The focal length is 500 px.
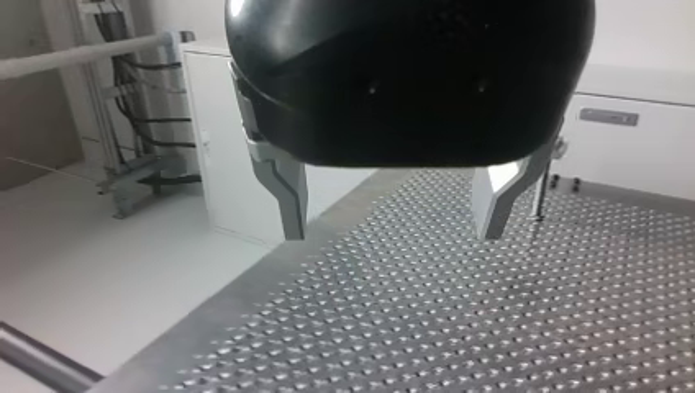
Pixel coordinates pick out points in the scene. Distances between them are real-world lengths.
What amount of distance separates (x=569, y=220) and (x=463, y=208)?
137mm

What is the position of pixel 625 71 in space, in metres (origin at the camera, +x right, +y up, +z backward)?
(0.651, 0.337, -1.196)

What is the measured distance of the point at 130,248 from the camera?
6.356 feet

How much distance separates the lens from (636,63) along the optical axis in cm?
117.8

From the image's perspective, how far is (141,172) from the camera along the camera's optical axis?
208.1 centimetres

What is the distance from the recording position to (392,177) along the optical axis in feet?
2.55

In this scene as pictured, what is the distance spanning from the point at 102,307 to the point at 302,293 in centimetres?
136.5

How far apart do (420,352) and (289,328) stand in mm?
123

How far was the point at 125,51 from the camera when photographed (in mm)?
1823

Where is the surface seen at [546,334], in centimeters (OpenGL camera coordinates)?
(17.7, -11.2, -45.7)

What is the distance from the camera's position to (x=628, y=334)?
456mm

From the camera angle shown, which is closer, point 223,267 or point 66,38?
point 223,267

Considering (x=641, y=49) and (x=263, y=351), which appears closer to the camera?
(x=263, y=351)

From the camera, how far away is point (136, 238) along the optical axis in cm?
200.4

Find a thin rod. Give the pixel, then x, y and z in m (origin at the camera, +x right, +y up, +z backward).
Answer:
[540,192], at (0.237, 0.025, -0.633)

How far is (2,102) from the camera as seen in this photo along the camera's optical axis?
87.09 inches

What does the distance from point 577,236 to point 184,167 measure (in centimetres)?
187.5

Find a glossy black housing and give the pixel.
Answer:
(410, 74)

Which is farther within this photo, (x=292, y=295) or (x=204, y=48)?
(x=204, y=48)
